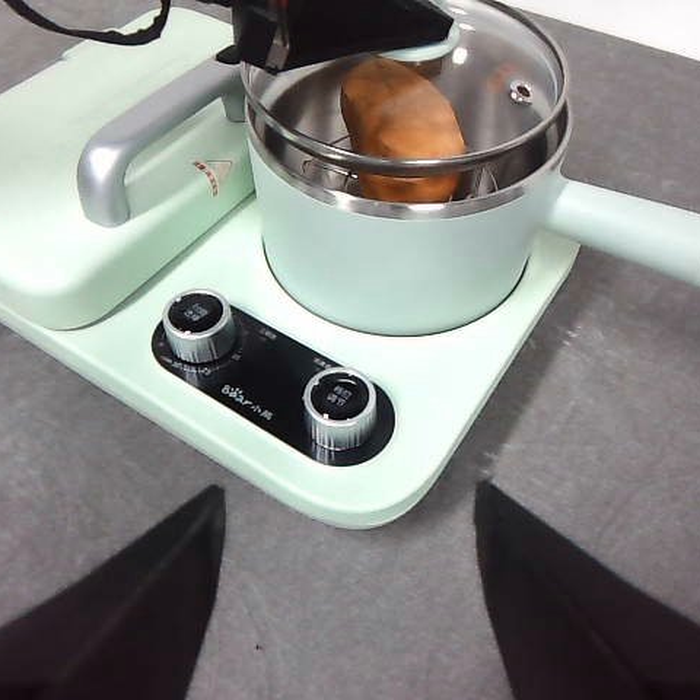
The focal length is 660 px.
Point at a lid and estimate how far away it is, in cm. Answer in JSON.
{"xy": [425, 115], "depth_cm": 32.1}
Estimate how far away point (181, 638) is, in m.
0.100
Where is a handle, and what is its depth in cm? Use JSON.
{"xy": [683, 244], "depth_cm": 29.9}
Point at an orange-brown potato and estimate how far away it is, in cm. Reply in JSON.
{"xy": [395, 113], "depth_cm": 32.2}
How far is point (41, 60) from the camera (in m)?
0.608
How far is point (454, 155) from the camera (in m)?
0.315
